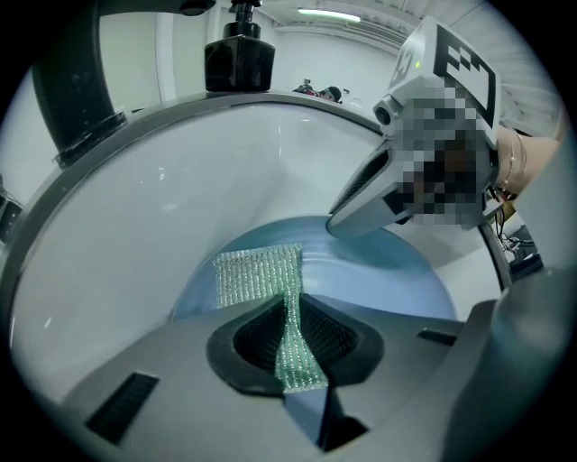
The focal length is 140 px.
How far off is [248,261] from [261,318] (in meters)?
0.055

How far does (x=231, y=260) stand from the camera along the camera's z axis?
117 millimetres

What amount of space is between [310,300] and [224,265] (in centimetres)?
8.0

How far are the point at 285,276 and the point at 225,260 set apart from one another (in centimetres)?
5.6

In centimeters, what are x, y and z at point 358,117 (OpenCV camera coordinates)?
(9.1, -14.7, 13.7)

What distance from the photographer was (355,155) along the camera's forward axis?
0.159 metres

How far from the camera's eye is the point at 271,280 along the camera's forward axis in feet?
0.370

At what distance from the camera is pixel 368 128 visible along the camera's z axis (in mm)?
143

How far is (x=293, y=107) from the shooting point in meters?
0.146

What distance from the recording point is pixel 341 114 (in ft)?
0.468

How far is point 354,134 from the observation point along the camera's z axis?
5.96 inches

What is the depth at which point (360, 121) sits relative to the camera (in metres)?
0.140

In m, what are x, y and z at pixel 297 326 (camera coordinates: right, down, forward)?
(0.007, 0.081, 0.100)

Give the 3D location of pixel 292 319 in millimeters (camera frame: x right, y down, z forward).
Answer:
(3, 76, 101)

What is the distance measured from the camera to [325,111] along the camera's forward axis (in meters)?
0.150
